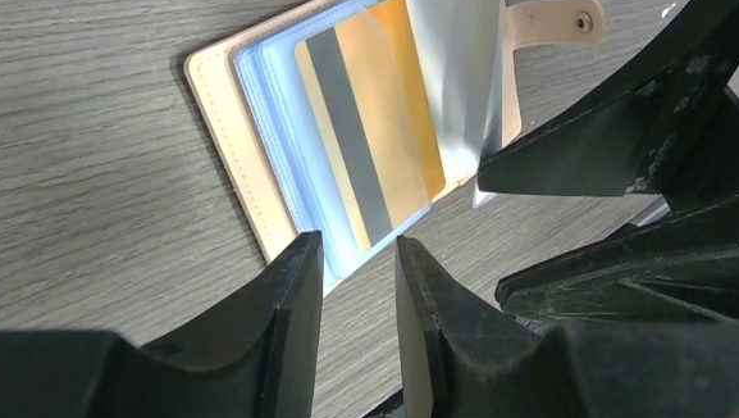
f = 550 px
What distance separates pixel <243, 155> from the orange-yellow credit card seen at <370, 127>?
about 0.05m
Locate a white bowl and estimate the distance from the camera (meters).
no white bowl in view
